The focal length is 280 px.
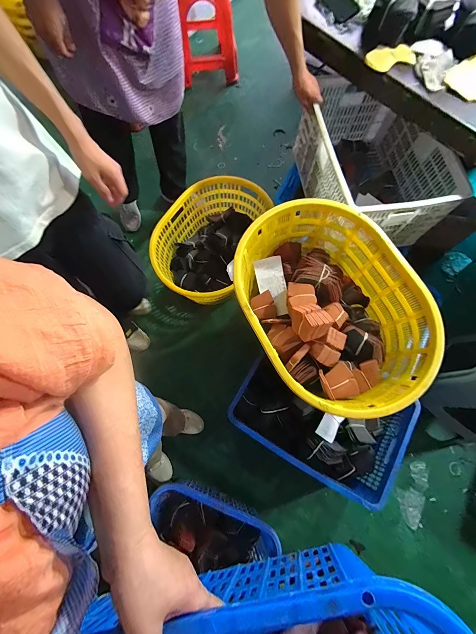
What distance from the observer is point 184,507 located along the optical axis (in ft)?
3.460

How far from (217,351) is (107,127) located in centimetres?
106.8

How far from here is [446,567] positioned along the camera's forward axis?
1091mm

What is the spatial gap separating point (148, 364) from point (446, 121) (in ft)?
4.683

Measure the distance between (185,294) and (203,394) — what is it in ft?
1.532

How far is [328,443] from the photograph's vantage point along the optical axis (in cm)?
102.7

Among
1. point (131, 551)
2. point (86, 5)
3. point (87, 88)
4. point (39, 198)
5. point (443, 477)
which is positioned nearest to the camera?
point (131, 551)

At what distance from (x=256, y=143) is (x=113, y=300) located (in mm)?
1372

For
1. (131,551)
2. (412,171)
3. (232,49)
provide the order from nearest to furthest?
(131,551)
(412,171)
(232,49)

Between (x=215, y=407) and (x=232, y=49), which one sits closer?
(x=215, y=407)

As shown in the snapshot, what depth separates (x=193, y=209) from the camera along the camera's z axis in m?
1.357

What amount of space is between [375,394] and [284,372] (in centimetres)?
29.4

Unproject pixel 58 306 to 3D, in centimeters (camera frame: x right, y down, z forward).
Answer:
(-14.7, -0.9, 22.7)

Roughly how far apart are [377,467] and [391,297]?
2.072 ft

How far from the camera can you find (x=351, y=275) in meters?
0.984

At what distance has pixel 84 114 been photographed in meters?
1.091

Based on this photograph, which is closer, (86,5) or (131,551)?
(131,551)

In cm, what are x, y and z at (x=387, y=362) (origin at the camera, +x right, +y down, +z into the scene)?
(48.5, 14.7, 90.1)

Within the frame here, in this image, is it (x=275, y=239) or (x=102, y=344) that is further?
(x=275, y=239)

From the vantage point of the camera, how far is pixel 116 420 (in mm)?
283

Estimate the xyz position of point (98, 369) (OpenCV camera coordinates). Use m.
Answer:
(-0.132, 0.049, 0.262)

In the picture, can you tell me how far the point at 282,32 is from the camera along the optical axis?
819 mm

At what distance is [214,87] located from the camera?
1.787 metres
